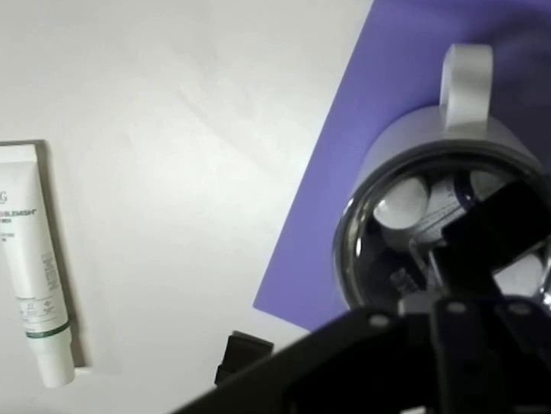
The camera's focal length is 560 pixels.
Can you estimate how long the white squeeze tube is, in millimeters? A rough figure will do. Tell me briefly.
About 142 mm, I think.

